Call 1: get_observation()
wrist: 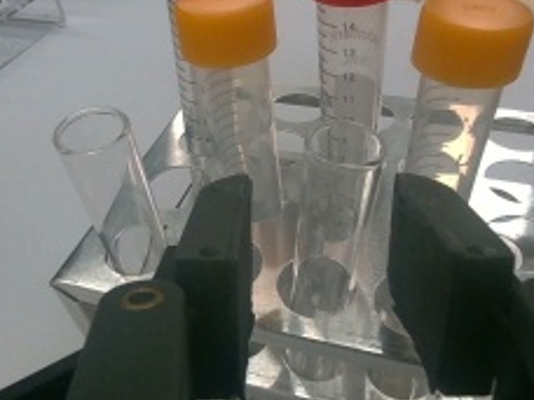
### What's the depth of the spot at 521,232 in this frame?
The camera is separated from the spot at 521,232 by 13 centimetres.

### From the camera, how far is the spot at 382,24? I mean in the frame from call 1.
The spot at 382,24 has a depth from the camera of 12 centimetres.

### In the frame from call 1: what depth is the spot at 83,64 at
The distance between the lens and the spot at 83,64 is 36 centimetres.

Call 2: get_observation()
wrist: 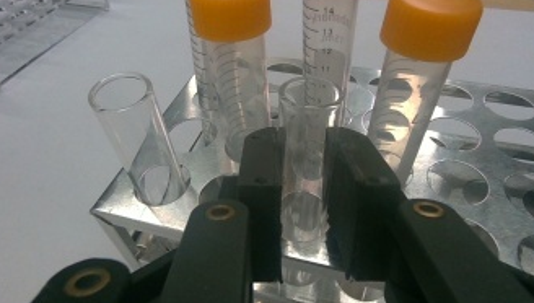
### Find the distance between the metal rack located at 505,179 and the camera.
The distance between the camera and the metal rack located at 505,179 comes out to 11 centimetres.

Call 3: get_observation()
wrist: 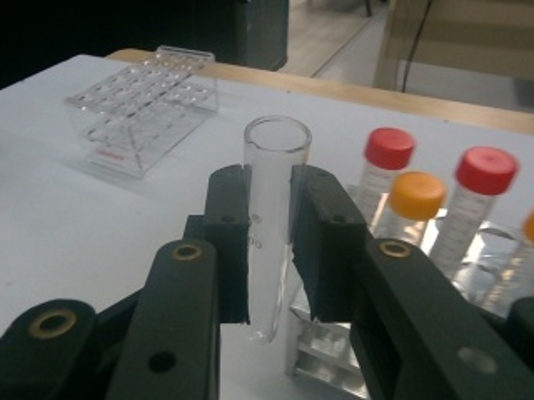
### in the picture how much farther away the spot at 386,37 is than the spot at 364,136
The depth offset of the spot at 386,37 relative to the spot at 364,136 is 107 centimetres.

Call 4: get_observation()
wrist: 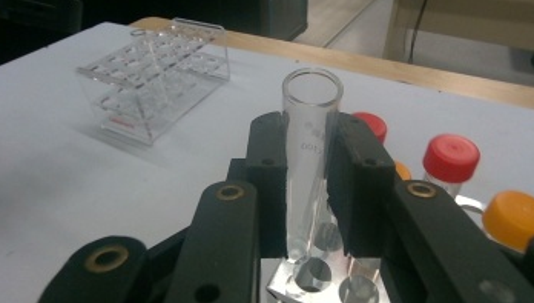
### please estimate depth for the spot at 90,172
The camera sees the spot at 90,172 at a depth of 33 centimetres.

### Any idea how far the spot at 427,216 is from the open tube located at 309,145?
The distance of the spot at 427,216 from the open tube located at 309,145 is about 3 centimetres.

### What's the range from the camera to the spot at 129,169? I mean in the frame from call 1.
Measured from the camera, the spot at 129,169 is 11 centimetres away.

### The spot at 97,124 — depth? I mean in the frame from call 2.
The depth at the spot at 97,124 is 26 centimetres.

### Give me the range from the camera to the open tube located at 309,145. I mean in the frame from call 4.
Measured from the camera, the open tube located at 309,145 is 9 centimetres away.

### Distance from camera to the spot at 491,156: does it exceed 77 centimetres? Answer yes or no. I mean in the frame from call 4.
No.

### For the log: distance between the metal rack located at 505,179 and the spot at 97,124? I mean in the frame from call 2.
The segment joining the metal rack located at 505,179 and the spot at 97,124 has a length of 25 centimetres.

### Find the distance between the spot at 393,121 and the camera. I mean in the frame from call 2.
Measured from the camera, the spot at 393,121 is 10 centimetres away.

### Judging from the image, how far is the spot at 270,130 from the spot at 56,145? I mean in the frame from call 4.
The distance of the spot at 270,130 from the spot at 56,145 is about 36 centimetres.

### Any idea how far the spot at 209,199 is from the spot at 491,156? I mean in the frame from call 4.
In the real scene, the spot at 209,199 and the spot at 491,156 are separated by 35 centimetres, point to point.

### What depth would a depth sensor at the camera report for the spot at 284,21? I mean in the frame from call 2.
The depth at the spot at 284,21 is 35 centimetres.

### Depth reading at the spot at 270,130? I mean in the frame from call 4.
Relative to the camera, the spot at 270,130 sits at a depth of 9 centimetres.

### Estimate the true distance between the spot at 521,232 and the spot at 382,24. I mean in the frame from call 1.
The Euclidean distance from the spot at 521,232 to the spot at 382,24 measures 6 centimetres.

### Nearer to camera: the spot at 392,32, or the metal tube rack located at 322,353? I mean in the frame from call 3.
The spot at 392,32 and the metal tube rack located at 322,353 differ in depth, and the closer of them is the metal tube rack located at 322,353.

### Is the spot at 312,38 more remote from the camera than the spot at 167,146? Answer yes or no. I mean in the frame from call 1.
Yes.

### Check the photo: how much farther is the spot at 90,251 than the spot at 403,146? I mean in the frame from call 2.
The camera's distance to the spot at 90,251 is greater than its distance to the spot at 403,146 by 8 centimetres.

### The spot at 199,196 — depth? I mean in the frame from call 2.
In camera coordinates, the spot at 199,196 has a depth of 11 centimetres.

